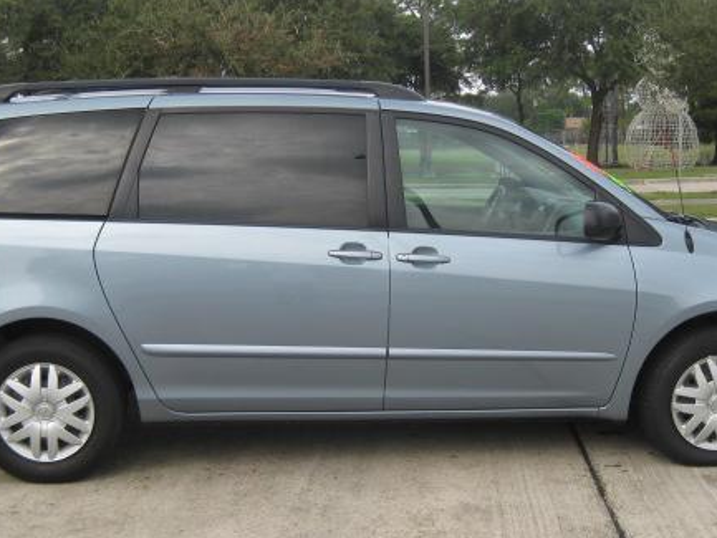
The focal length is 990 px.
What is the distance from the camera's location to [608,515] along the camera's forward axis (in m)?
4.04

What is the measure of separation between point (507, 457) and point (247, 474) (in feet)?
4.09

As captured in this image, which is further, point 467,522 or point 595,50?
point 595,50

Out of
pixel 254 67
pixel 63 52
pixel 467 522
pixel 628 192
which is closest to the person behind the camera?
pixel 467 522

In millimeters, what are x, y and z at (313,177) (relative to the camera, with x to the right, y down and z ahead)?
(-204, -415, 4519)

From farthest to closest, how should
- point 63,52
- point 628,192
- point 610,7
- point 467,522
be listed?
point 63,52, point 610,7, point 628,192, point 467,522

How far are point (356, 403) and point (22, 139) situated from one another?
1957 mm

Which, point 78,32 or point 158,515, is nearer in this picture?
point 158,515

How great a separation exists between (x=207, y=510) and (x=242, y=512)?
15 cm

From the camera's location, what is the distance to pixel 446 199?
180 inches

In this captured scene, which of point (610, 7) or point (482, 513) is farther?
point (610, 7)

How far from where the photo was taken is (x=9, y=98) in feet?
15.6

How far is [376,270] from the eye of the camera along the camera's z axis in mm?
4380

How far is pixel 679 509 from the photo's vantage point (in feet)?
13.4

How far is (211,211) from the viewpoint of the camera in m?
4.46

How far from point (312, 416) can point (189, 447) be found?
0.83 m

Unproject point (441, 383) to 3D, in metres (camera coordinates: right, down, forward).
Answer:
(0.37, 0.52, 4.47)

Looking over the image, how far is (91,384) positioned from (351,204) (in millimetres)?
1412

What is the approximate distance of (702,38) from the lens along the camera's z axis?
708 inches

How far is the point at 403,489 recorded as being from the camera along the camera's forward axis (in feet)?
14.3

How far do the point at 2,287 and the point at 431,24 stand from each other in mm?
50018

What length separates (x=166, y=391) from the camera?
14.6 feet

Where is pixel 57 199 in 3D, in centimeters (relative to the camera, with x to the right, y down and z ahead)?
(-137, -31, 448)
